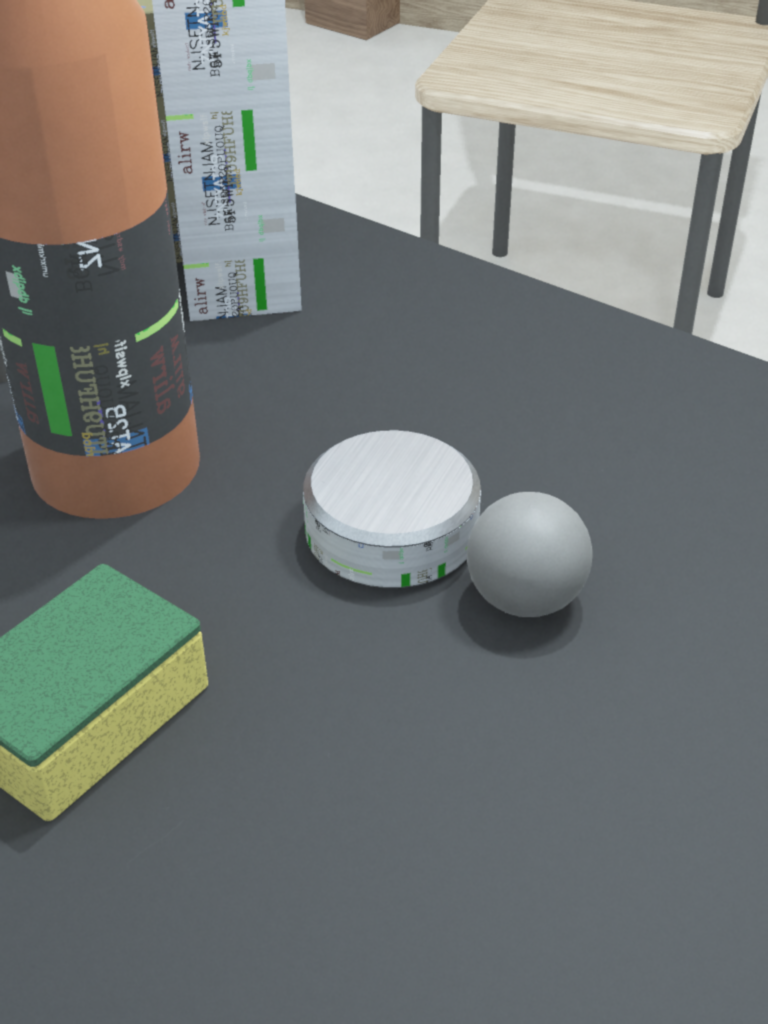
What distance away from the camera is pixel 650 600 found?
622mm

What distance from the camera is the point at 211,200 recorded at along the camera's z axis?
75.4cm

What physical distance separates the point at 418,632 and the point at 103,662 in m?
0.15

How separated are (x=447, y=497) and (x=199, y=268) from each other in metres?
0.25

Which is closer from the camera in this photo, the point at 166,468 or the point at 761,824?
the point at 761,824

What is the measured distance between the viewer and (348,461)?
2.117ft

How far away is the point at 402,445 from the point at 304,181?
2004 millimetres

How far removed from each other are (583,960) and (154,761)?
0.19 meters

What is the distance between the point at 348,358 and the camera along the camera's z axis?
77.3 centimetres

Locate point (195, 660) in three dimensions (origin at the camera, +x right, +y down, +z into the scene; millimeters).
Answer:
(-80, 63, 564)

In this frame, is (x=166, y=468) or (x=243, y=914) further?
(x=166, y=468)

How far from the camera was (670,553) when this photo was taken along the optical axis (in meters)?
0.65

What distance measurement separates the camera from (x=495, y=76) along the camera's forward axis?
70.92 inches

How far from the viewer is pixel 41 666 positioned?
1.763ft

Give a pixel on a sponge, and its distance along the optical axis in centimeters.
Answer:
(90, 685), 52.9 centimeters

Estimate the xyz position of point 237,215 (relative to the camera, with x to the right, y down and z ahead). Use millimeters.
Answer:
(-84, -170, 763)

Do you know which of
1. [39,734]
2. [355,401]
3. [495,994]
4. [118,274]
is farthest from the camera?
[355,401]

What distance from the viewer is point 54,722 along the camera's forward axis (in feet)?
1.69
